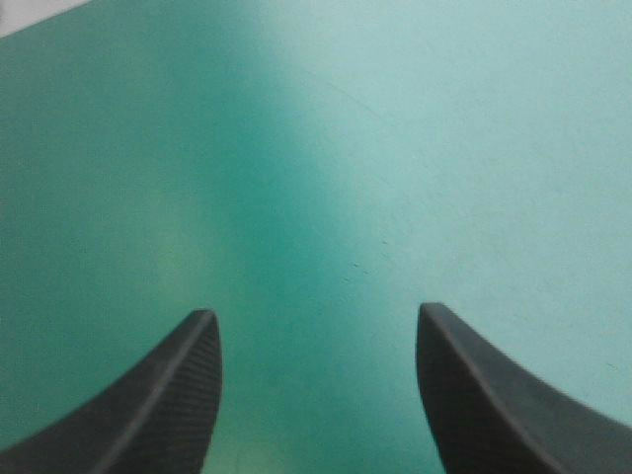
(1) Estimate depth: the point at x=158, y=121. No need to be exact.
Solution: 48 centimetres
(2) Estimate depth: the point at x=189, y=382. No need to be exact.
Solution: 10 centimetres
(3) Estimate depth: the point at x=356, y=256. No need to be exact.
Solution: 38 centimetres
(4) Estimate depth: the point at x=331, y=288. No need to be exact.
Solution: 38 centimetres
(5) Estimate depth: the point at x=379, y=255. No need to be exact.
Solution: 38 centimetres
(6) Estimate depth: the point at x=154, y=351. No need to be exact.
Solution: 10 centimetres
